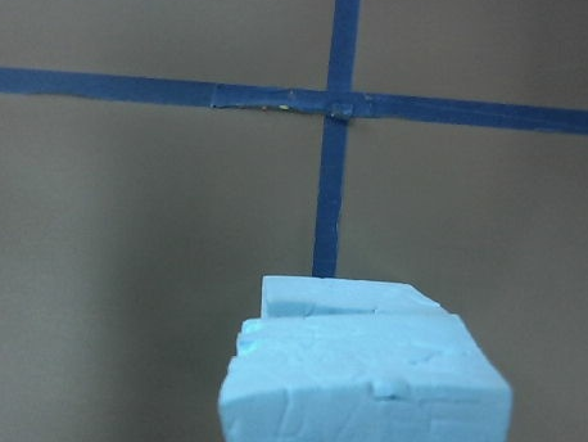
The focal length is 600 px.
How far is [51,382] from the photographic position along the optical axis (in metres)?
0.246

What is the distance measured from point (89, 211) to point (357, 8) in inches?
5.30

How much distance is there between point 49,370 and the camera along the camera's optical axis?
0.245 metres

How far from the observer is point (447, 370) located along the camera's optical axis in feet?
0.416

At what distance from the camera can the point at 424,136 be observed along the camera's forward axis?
0.799 feet

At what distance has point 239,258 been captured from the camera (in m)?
0.245

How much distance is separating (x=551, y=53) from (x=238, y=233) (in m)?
0.148

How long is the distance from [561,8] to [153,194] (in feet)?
0.597

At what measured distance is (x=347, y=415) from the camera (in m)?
0.122

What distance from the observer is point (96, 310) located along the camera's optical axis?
0.244 meters

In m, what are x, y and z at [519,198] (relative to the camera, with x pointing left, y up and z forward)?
(-0.094, 0.009, 0.246)

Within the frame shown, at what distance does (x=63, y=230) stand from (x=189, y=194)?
0.172 ft

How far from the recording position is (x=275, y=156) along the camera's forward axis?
242 millimetres

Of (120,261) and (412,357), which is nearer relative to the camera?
(412,357)

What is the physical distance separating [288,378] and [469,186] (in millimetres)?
148

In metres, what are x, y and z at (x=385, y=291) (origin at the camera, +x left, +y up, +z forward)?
(-0.037, -0.028, 0.236)

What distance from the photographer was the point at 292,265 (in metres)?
0.245

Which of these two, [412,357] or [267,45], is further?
[267,45]

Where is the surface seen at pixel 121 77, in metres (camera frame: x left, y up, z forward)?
(0.068, 0.056, 0.239)

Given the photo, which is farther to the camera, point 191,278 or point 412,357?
point 191,278

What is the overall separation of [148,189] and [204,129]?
3.3 cm
